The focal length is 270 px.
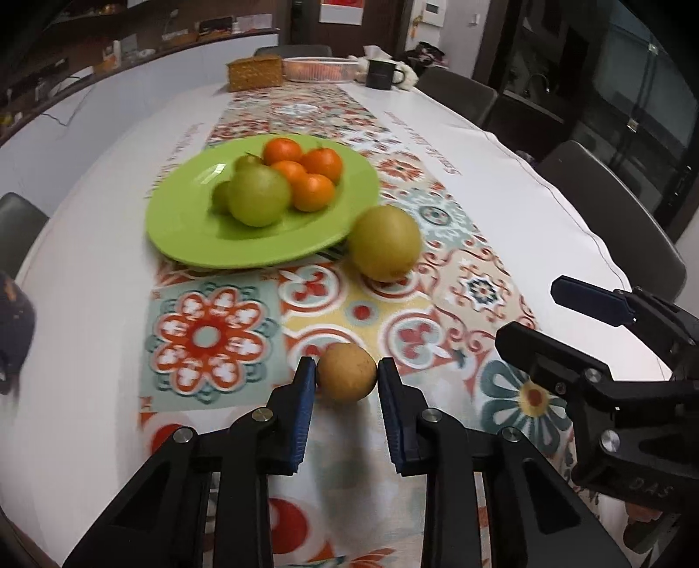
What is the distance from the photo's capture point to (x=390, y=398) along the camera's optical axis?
3.76 inches

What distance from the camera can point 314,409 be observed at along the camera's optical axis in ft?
0.44

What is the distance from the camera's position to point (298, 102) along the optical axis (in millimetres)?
456

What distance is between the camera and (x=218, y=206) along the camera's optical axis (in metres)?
0.20

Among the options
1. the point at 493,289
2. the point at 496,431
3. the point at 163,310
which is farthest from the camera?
the point at 493,289

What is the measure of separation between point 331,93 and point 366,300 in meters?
0.62

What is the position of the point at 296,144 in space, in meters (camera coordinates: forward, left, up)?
(0.235, 0.050, 0.152)

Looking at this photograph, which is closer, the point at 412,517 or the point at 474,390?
the point at 412,517

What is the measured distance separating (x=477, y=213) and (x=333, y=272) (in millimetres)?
183

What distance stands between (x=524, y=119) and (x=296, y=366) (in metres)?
2.42

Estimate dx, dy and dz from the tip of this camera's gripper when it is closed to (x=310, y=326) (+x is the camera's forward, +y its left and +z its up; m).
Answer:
(0.031, 0.021, 0.017)

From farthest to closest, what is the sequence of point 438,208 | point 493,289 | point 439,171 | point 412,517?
point 439,171, point 438,208, point 493,289, point 412,517

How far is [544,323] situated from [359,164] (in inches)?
9.02

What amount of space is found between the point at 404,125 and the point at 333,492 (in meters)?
0.52

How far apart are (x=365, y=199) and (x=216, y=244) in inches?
4.83

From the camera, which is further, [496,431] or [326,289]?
[326,289]

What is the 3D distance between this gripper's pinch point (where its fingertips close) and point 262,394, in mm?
49

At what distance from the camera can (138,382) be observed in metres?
0.12

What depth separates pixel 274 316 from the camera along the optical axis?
0.16 m

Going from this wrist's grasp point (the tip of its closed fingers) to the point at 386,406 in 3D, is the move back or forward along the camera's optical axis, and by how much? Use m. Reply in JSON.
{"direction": "back", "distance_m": 0.033}

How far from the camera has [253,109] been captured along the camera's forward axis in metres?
0.42

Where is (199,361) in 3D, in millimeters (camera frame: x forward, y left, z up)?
(139, 87, -38)

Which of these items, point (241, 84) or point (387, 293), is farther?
point (241, 84)

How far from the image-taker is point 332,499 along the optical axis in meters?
0.10

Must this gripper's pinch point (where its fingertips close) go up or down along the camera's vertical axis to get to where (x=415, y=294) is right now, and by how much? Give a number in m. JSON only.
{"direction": "up", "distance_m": 0.037}

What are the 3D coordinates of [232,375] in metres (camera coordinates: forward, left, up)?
(0.138, 0.064, -0.044)

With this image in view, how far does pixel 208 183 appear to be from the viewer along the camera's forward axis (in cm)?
23.4
